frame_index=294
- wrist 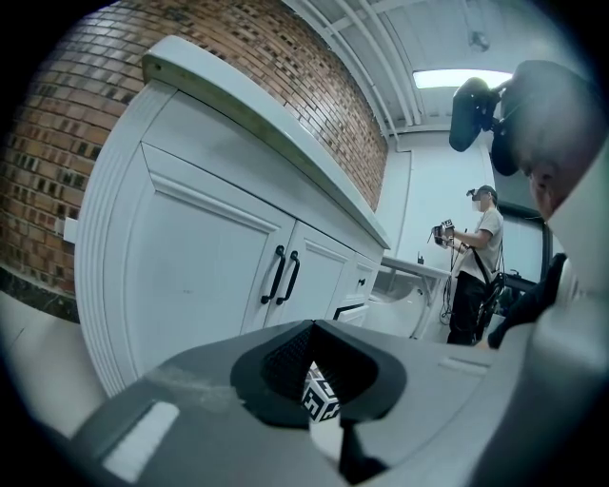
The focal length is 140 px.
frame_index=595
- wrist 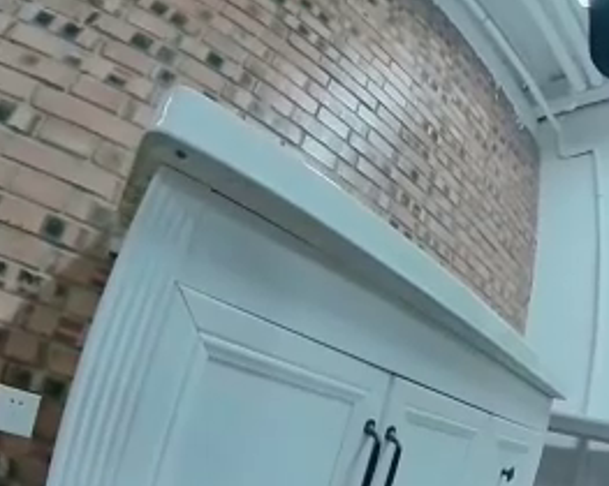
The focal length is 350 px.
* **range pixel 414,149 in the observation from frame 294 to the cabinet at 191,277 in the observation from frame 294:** 99 in
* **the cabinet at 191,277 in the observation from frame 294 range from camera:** 7 in
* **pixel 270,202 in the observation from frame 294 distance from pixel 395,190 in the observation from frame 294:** 74 in
